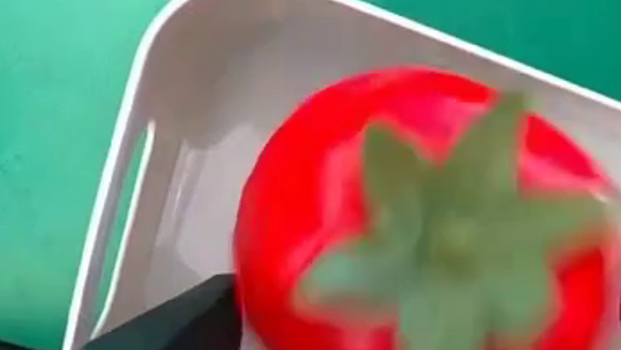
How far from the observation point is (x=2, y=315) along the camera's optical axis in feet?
0.720

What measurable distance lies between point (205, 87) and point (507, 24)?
10.9 centimetres

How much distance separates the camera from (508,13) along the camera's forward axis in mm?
207

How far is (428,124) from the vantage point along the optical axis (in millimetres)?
108

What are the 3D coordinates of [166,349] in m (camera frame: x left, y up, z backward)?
(0.019, -0.023, -0.079)

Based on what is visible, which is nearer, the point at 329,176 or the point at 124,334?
the point at 124,334

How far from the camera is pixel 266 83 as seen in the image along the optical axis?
0.199m

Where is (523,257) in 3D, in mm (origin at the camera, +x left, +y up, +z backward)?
(-39, -15, -104)

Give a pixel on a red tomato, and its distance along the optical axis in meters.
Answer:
[422, 261], 0.103 meters

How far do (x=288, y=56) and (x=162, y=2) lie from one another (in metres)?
0.043

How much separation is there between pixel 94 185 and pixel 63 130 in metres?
0.021

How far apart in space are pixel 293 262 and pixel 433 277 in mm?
25

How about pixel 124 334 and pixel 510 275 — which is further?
pixel 510 275

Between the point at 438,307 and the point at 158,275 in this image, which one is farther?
the point at 158,275

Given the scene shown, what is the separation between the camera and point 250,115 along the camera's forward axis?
0.204 metres

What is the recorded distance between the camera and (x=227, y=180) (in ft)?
0.690

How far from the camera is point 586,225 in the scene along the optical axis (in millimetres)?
103

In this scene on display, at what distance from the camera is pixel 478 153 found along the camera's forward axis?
10.5 centimetres
